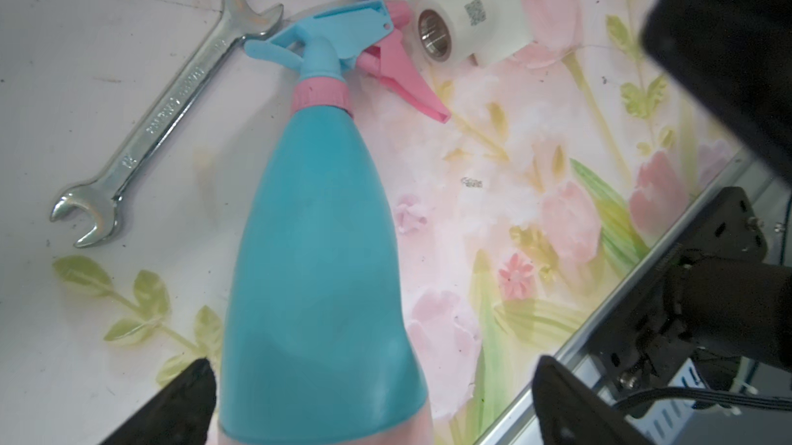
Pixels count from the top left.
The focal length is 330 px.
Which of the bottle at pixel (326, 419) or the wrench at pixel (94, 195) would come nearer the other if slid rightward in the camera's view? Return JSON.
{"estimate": "the wrench"}
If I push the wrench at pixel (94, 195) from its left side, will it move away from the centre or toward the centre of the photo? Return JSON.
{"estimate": "toward the centre"}
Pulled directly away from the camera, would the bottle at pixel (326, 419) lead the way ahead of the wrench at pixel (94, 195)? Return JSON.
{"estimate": "no"}
